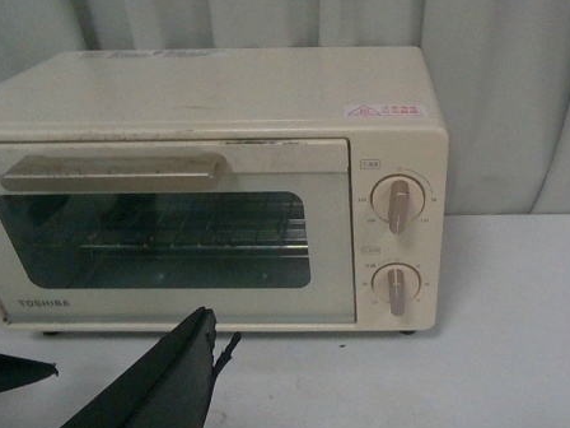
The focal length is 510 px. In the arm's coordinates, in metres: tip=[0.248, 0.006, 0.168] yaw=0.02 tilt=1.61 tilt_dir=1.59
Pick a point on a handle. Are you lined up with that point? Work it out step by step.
Handle: pixel (80, 175)
Going straight down, the gripper lands: below the picture
Gap right in the picture ≈ -0.180 m
Gap up in the picture ≈ 0.198 m
Picture right, in the arm's axes = (cos(yaw), sin(yaw)) = (cos(0.02), sin(0.02)) = (1.000, 0.020)
Picture up, in the arm's axes = (-sin(yaw), cos(yaw)) = (-0.020, 1.000)
Move = gap right * picture right + gap up * picture up = -0.180 * (1.000, 0.020) + 0.198 * (-0.020, 1.000) = (-0.184, 0.194) m
New position = tip + move = (0.248, 0.006) + (-0.184, 0.194) = (0.064, 0.200) m
Distance to move = sqrt((-0.184)^2 + 0.194^2) = 0.267 m
Lined up (within 0.02 m)? 0.267 >= 0.02, so no
